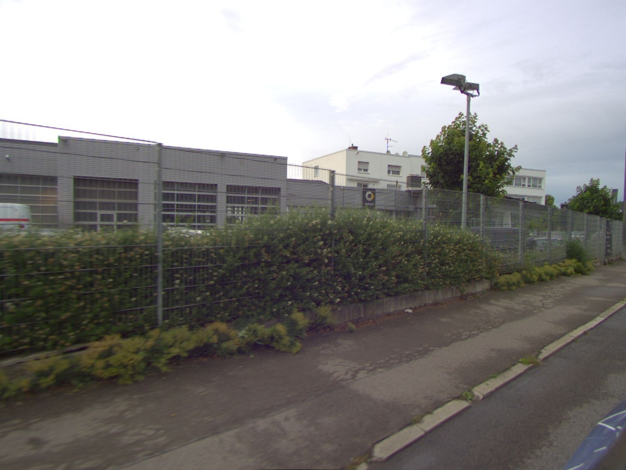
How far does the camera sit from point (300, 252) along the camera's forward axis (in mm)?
5125

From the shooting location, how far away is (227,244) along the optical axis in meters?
4.53

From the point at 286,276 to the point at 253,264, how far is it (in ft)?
1.64

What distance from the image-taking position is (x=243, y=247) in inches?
185

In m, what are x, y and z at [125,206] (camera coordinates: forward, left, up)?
(25.15, 12.38, 1.79)

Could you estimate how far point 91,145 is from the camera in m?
23.7

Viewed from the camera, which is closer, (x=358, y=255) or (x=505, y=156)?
(x=358, y=255)

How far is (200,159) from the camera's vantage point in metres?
26.7

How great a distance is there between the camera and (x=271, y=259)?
4.88m

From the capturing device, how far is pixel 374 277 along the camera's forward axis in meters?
6.08

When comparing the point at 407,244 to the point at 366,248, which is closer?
the point at 366,248

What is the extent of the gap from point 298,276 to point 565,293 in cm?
734

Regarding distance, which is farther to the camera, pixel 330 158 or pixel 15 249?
pixel 330 158

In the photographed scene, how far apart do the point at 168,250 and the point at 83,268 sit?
0.82 metres

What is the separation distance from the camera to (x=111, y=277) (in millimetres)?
3663

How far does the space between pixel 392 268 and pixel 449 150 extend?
754 cm

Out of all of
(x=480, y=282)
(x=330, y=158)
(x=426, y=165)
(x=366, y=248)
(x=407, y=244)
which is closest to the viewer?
(x=366, y=248)

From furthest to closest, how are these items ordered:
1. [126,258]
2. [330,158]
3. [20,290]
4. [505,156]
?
1. [330,158]
2. [505,156]
3. [126,258]
4. [20,290]

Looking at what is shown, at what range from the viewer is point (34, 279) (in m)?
3.17

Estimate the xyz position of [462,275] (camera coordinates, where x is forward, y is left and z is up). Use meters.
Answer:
(8.17, -3.08, -0.80)

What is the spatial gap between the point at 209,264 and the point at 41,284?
63.1 inches

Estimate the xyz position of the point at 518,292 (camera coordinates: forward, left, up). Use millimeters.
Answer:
(8820, -4556, -1230)

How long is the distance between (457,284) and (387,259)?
2502 millimetres
